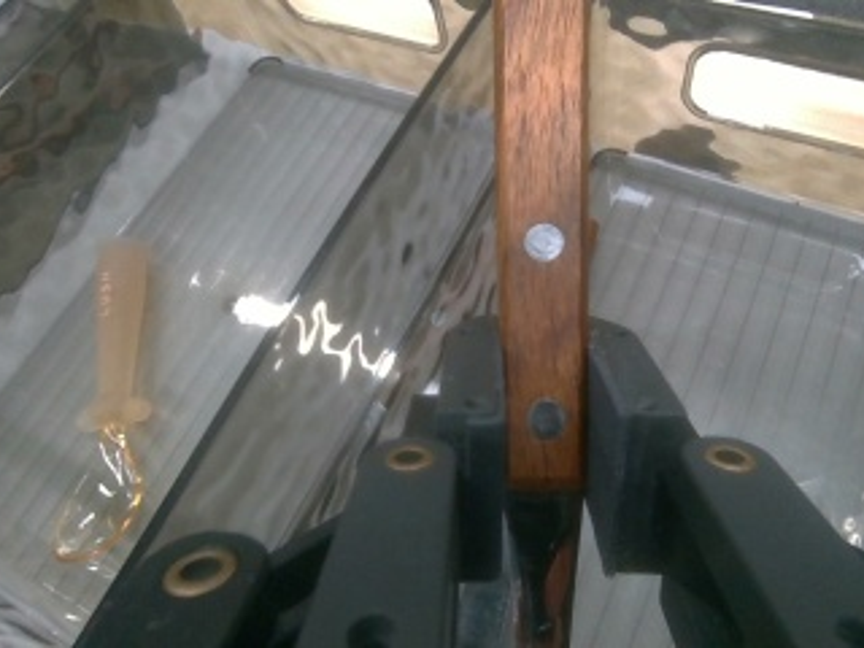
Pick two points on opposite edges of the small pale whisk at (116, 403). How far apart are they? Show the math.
Actual size ≈ 12.3 cm
Edges: (93, 559), (141, 244)
Size in the image = sqrt((141 - 93)^2 + (559 - 244)^2) = 319 px
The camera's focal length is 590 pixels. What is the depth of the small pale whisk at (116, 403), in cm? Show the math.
Depth = focal length * actual size / size in the image = 590 * 12.3 / 319 = 22.7 cm
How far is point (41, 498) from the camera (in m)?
0.219
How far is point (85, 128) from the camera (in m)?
0.238
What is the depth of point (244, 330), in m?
0.238
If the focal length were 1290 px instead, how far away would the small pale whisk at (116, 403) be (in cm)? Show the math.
Depth = focal length * actual size / size in the image = 1290 * 12.3 / 319 = 49.7 cm
